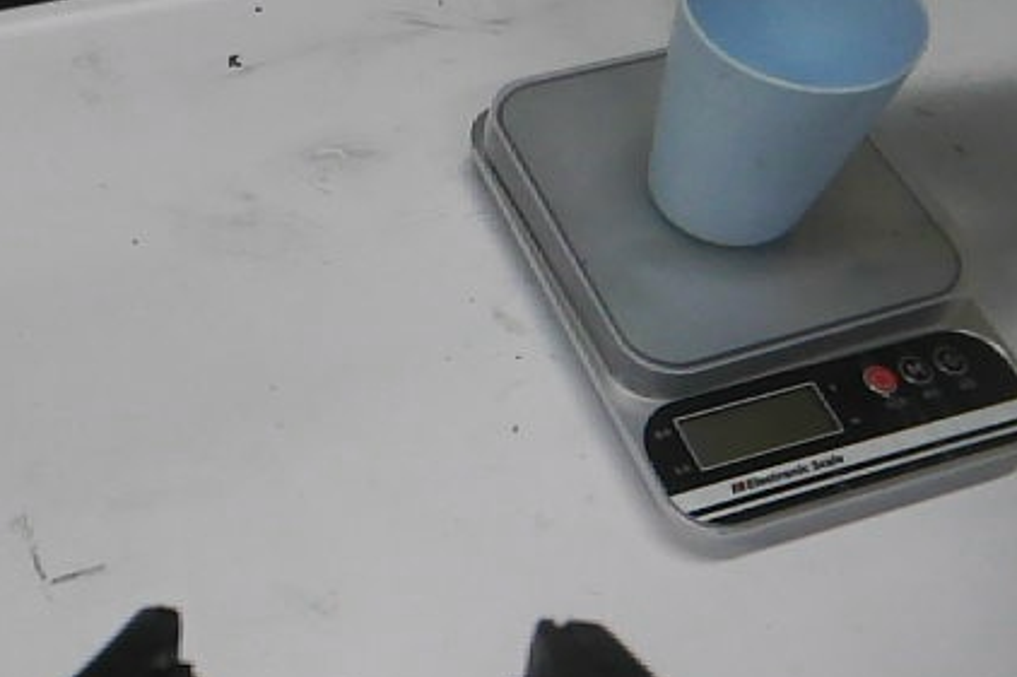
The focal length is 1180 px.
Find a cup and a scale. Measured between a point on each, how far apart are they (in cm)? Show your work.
Cup: pixel (801, 32), depth ≈ 39.5 cm
Scale: pixel (796, 384), depth ≈ 40.6 cm
Gap across the image ≈ 11.6 cm
Depth gap = 40.6 - 39.5 = 1.1 cm
Total distance = √(gap across the image² + depth gap²) = √(11.6² + 1.1²) = 11.7 cm
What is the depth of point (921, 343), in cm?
42.0
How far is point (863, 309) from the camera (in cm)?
40.9
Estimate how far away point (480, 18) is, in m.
0.535
